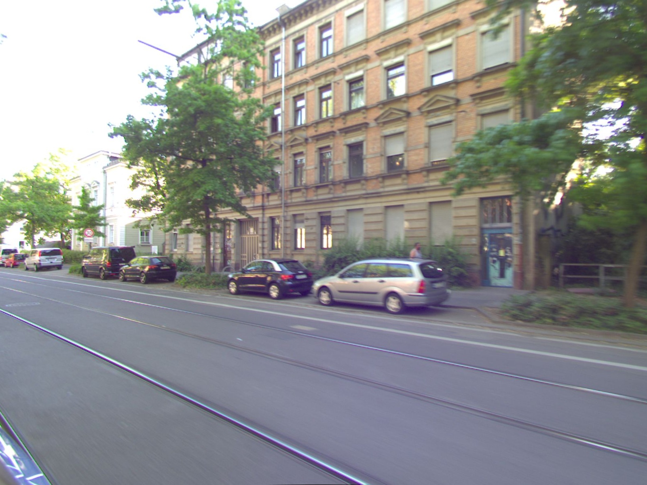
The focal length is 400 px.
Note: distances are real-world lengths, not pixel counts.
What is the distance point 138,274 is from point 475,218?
16.8 m

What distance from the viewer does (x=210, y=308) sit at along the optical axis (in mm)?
11527

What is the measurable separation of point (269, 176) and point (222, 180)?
12.5ft

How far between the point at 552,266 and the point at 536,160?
847cm

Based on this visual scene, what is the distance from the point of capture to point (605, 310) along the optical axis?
337 inches

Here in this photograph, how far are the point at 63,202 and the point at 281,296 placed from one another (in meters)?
46.1

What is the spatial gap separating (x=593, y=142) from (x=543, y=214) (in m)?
8.21

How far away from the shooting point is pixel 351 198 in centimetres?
2035

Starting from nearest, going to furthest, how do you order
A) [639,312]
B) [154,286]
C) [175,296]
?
[639,312] < [175,296] < [154,286]

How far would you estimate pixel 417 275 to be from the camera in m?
11.8

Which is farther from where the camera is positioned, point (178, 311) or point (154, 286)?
point (154, 286)

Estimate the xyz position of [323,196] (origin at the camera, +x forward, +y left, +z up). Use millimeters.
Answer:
(21776, -16, 2422)

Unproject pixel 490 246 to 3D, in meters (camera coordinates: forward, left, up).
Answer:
(17.38, -7.18, -0.17)

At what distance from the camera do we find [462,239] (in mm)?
15649

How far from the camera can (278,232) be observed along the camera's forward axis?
24.5 meters

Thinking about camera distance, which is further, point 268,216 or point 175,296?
point 268,216

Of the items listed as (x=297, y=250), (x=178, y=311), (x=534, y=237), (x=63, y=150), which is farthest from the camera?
(x=63, y=150)

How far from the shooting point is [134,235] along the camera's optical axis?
132ft

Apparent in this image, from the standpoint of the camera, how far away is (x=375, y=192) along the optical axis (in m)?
19.5

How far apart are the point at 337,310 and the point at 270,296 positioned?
3.21 metres

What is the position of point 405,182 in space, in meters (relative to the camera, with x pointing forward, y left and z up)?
(18.45, -3.75, 2.67)

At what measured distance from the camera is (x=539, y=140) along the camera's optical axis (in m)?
9.64

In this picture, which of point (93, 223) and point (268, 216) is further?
point (93, 223)
